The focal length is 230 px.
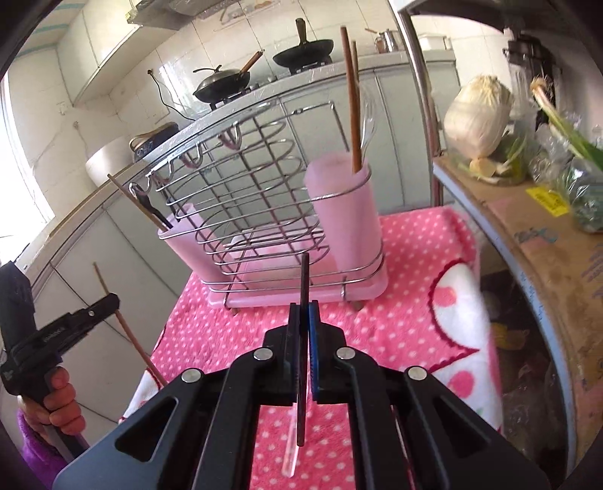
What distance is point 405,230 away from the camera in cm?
33.0

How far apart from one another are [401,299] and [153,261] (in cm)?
107.9

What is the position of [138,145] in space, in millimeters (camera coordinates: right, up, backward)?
(-857, 541, -900)

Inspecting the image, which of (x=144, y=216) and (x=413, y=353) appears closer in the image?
(x=413, y=353)

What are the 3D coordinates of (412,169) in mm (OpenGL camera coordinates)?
(496, 360, -928)

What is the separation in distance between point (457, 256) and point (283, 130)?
831 mm

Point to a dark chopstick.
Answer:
(303, 279)

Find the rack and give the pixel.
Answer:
(260,211)

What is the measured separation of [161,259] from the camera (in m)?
1.00

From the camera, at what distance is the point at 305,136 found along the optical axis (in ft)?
2.87

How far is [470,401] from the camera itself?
138mm

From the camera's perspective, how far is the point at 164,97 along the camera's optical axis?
3.824 feet

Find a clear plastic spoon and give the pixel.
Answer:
[292,458]

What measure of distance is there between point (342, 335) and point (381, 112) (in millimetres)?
947

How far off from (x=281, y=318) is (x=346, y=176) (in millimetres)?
210

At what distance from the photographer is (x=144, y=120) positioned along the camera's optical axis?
4.134 feet

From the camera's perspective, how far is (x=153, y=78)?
3.459 ft

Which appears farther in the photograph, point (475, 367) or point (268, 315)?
point (268, 315)

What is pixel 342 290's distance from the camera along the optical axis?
0.847 feet

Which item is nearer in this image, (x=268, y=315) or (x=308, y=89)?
(x=268, y=315)
